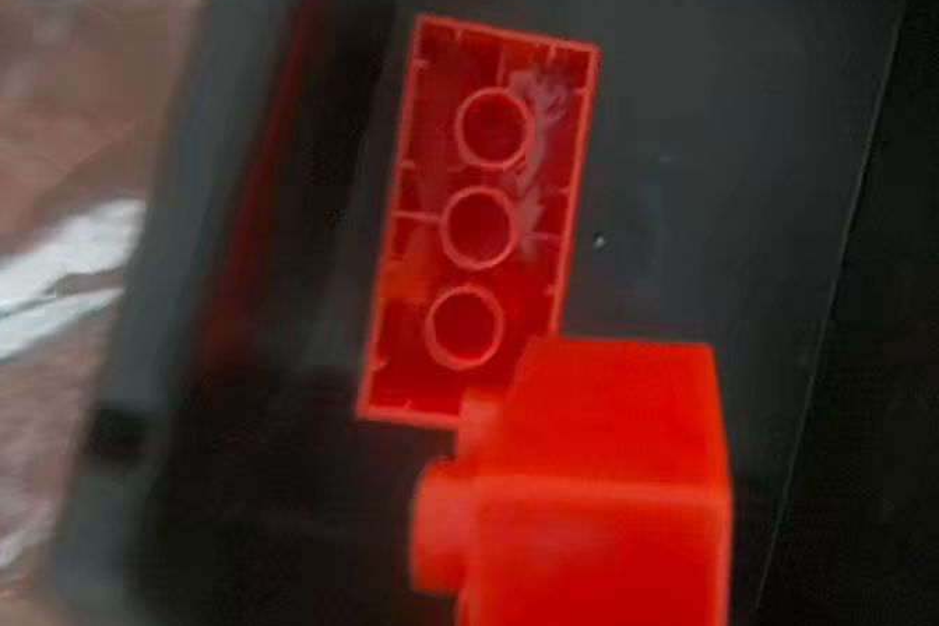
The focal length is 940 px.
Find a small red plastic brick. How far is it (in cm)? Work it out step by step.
Position in the image: (491, 140)
Endpoints: (387, 215), (571, 242)
Span in pixels = sqrt((571 - 387)**2 + (242 - 215)**2) = 186 px
Real span ~ 3.2 cm
Depth = focal length * real span / span in pixels = 940 * 3.2 / 186 = 16.2 cm
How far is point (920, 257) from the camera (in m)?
0.166
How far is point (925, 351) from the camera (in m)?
0.155
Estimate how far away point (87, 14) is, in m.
0.179
